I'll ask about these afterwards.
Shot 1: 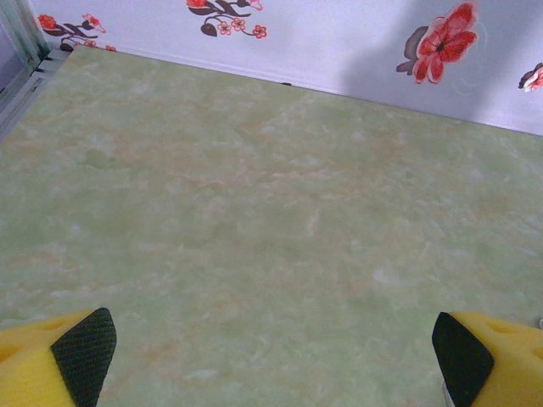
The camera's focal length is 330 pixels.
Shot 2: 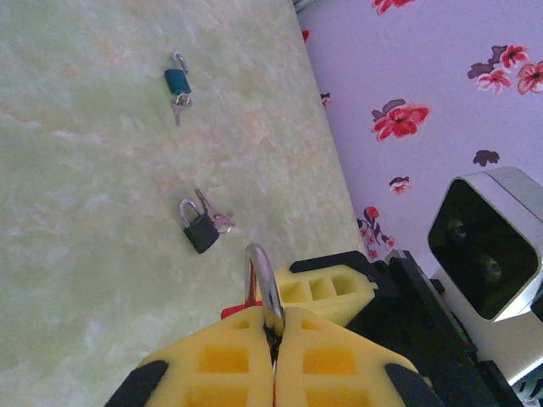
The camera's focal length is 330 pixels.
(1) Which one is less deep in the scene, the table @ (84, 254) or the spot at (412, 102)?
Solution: table @ (84, 254)
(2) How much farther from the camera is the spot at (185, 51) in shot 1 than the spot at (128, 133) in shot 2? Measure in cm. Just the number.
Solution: 22.2
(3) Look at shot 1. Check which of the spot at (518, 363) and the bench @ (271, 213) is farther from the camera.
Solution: bench @ (271, 213)
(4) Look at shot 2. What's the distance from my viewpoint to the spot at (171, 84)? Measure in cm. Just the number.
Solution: 35.2
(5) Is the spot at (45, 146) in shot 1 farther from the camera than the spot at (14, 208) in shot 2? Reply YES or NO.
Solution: YES.
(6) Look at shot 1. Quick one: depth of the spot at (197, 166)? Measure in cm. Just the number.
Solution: 43.1
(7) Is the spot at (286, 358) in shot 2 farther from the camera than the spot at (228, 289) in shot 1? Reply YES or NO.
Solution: NO.
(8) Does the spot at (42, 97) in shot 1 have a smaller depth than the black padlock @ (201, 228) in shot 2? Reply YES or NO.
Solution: NO.
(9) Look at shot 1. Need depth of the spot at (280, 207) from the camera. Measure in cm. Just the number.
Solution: 41.5
